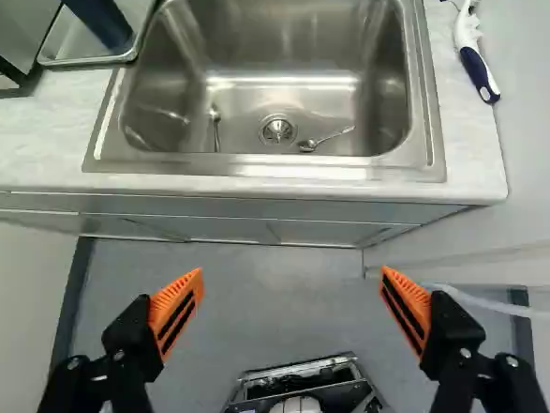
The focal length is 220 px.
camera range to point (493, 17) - 38cm
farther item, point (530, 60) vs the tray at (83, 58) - the tray at (83, 58)
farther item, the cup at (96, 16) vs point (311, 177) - the cup at (96, 16)
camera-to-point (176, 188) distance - 41cm
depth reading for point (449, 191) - 34cm
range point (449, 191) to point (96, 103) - 67cm
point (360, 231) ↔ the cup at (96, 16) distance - 77cm
